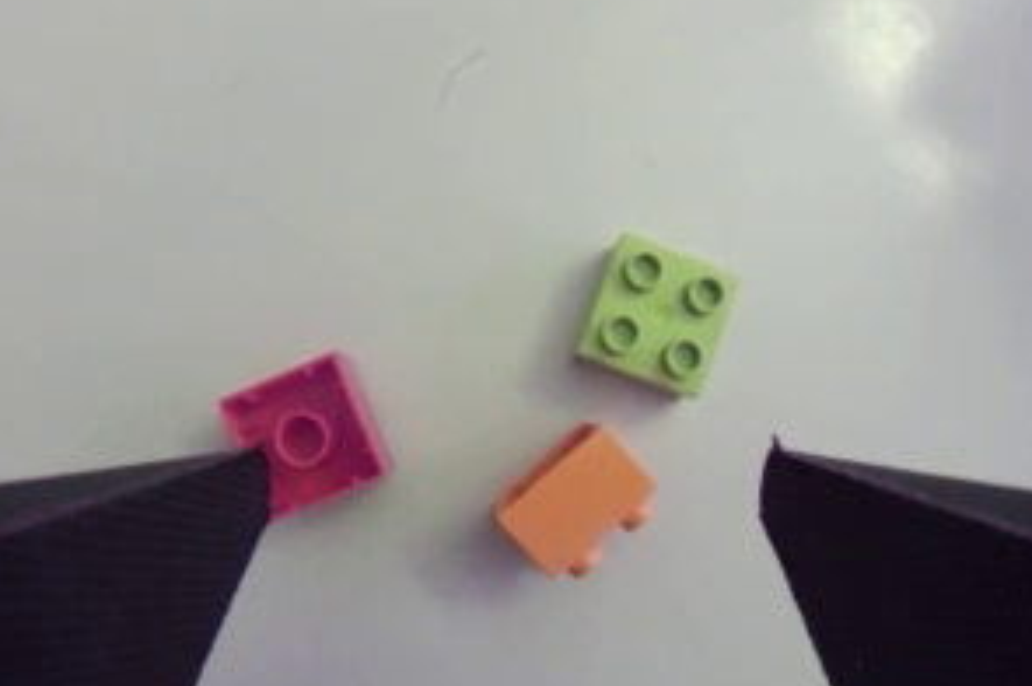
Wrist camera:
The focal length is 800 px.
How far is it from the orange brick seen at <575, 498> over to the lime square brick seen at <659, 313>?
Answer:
4.8 centimeters.
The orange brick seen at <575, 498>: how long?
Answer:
3.3 centimeters.
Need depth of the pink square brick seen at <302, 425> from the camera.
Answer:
18.0 centimeters.
